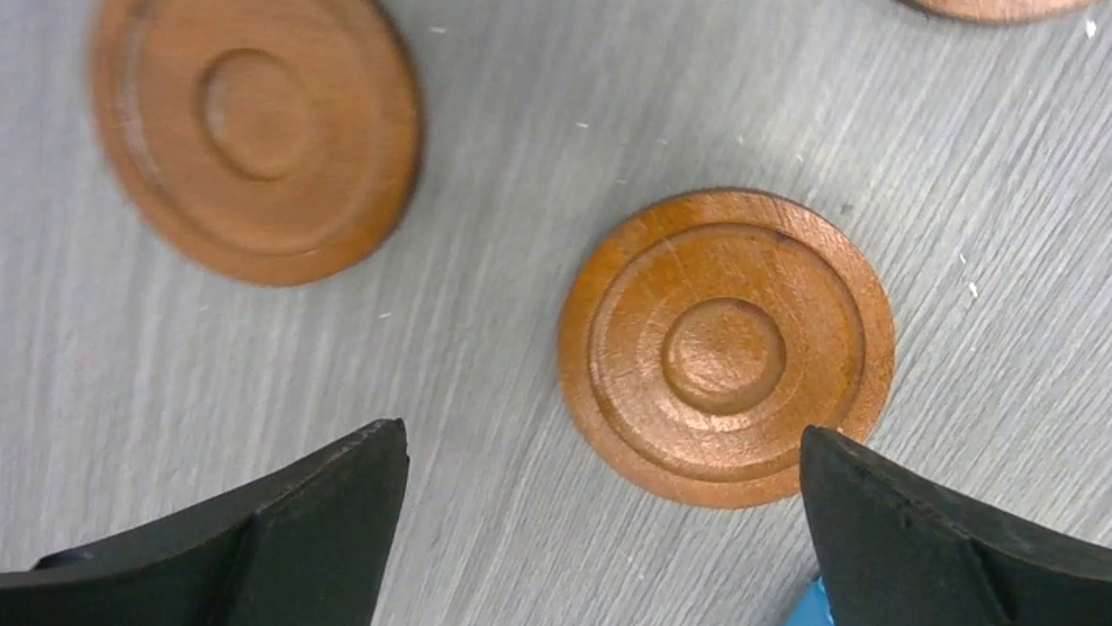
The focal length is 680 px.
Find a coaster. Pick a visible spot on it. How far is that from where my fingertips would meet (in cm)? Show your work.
Where the fingertips would meet: pixel (601, 434), depth ~ 14.9 cm
Coaster: pixel (726, 332), depth ~ 22.3 cm
Ahead = object depth - fingertip depth = 22.3 - 14.9 = 7.4 cm
Right of the fingertips ~ 4.0 cm
Down from the fingertips ~ -2.5 cm
Straight-line distance = sqrt(ahead**2 + right**2 + down**2) = sqrt(7.4**2 + 4.0**2 + (-2.5)**2) = 8.8 cm
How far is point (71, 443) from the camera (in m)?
0.277
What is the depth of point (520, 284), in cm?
23.2
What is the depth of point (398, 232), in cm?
23.1
